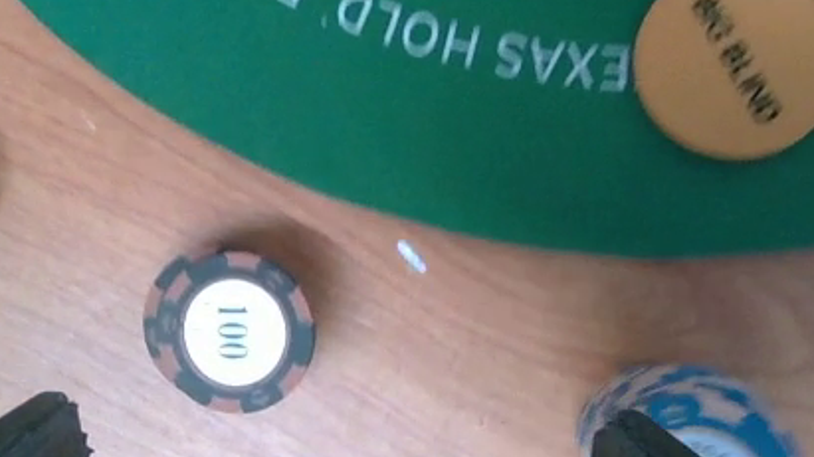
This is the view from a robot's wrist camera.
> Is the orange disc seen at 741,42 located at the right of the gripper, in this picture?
Yes.
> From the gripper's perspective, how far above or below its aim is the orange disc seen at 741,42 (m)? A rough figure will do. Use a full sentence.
The vertical component of the orange disc seen at 741,42's offset from the gripper axis, in the wrist image, is 0.02 m up.
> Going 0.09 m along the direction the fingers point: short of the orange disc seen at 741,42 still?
Yes.
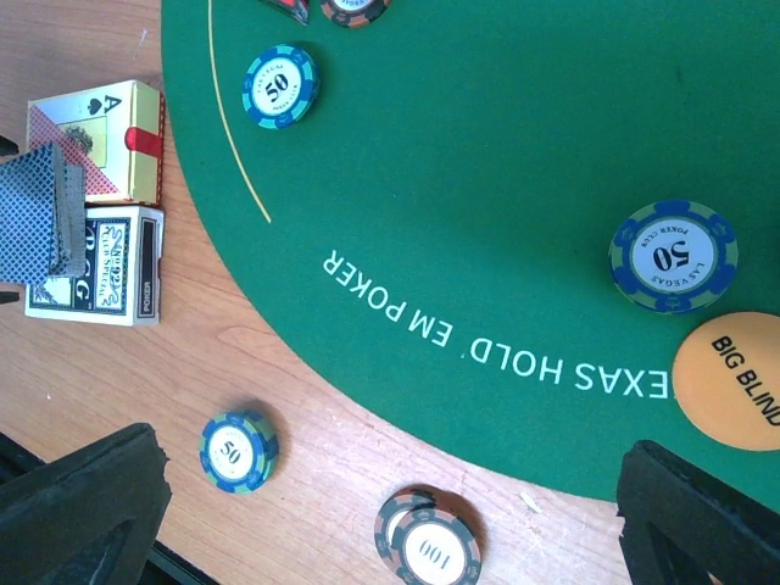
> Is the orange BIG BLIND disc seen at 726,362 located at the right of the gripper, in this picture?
Yes.
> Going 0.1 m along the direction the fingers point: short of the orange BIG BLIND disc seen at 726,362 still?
No.
